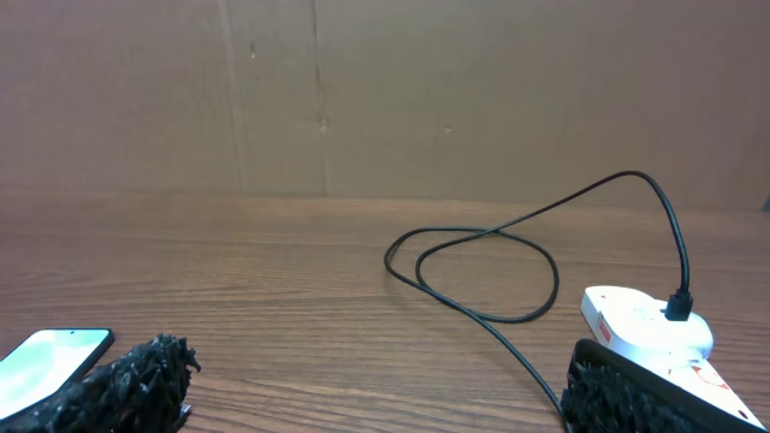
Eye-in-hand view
Would a block dropped immediately to the image-left of the phone crowd the space between the phone and the black plug?
no

After exchanging the two side halves of this picture, would the left half contain the black plug?
yes

